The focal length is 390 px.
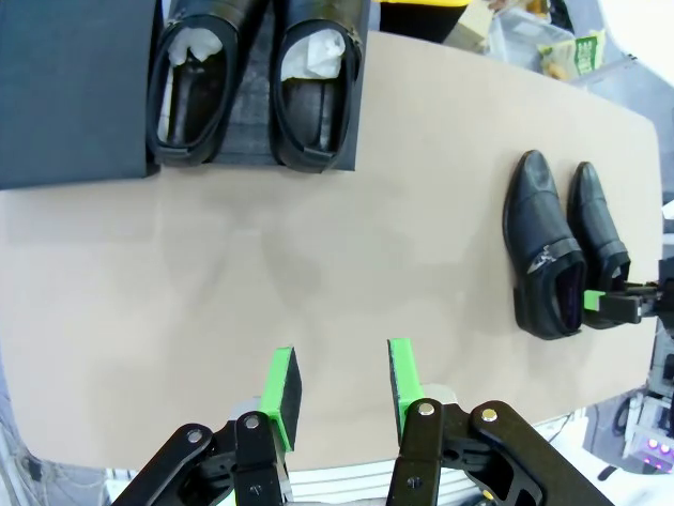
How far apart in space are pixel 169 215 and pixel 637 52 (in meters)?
0.997

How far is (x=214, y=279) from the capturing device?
17.32 inches

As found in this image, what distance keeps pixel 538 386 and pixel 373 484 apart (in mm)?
353

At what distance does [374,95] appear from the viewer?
1.566 feet

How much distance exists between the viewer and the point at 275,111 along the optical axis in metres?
0.305

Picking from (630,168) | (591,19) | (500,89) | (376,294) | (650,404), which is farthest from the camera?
(650,404)

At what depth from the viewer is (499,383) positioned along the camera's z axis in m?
0.540

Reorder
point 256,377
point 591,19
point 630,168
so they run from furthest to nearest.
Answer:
point 591,19, point 630,168, point 256,377

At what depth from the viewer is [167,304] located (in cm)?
42.8

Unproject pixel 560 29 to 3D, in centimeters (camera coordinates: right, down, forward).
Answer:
(106.7, -108.3, 143.3)

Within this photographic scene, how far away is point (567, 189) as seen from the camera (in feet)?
1.831

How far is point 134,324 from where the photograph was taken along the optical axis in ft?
1.372

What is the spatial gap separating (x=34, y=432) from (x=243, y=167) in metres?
0.472

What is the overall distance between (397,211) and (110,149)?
0.346 m

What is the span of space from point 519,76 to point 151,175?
55.4 cm

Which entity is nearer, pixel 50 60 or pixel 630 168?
pixel 50 60

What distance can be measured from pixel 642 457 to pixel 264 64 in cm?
309.6

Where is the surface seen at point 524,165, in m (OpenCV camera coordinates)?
(0.268, -0.127, 0.504)

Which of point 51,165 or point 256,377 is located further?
point 256,377

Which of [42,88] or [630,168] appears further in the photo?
[630,168]

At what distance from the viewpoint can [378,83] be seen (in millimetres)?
477

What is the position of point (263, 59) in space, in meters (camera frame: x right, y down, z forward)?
(-0.075, -0.198, 0.360)

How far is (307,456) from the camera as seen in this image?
1.555 feet
